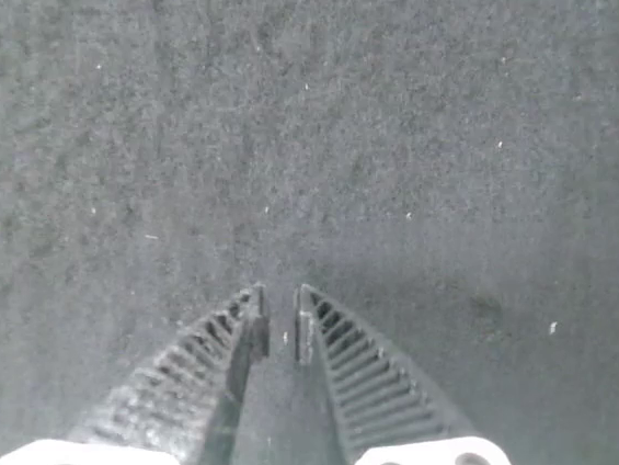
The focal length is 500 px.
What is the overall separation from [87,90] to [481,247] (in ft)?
0.39

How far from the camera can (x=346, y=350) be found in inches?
4.03

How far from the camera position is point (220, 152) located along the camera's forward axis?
5.52 inches

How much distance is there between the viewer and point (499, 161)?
0.14 m

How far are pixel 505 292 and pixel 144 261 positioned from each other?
0.10m

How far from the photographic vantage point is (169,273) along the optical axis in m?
0.14

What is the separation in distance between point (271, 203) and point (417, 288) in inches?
1.83

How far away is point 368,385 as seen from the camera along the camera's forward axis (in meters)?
0.09

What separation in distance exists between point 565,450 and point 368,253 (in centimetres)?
6.9

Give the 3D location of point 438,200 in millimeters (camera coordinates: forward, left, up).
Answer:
(136, -35, 9)

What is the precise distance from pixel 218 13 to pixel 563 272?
11.9cm

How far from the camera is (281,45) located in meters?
0.14

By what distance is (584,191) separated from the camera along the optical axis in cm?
13.4

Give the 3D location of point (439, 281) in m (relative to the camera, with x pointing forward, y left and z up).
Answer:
(0.135, -0.035, -0.013)

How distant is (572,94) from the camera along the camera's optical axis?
0.446ft

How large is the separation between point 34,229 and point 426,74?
119 millimetres

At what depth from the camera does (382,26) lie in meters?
0.14

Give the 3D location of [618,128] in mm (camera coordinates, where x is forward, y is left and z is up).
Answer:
(135, -83, 28)
